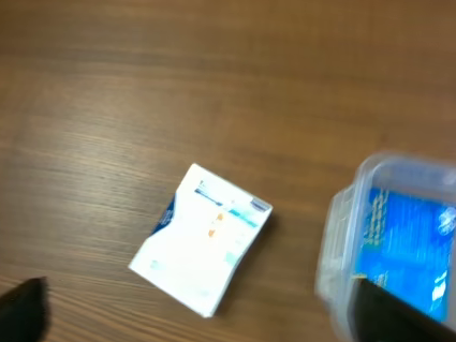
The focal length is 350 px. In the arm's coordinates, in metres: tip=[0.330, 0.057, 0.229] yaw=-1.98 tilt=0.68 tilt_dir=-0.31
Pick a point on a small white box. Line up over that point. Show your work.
Small white box: at (190, 255)
Going straight down, the gripper lands at: (219, 265)
Gap right in the image ≈ -0.025 m
Gap up in the image ≈ 0.008 m
Image right, in the arm's axes = (cos(yaw), sin(yaw)) = (cos(-1.98), sin(-1.98)) = (-0.398, -0.917)
Image up, in the arm's axes = (-sin(yaw), cos(yaw)) = (0.917, -0.398)
Move = gap right × image right + gap up × image up = -0.025 × (-0.398, -0.917) + 0.008 × (0.917, -0.398) = (0.017, 0.020) m
Goal = tip + move = (0.330, 0.057) + (0.017, 0.020) = (0.347, 0.077) m
Distance to move = √(0.017² + 0.020²) = 0.026 m
Lined up already (within 0.02 m)? 0.026 ≥ 0.02, so no
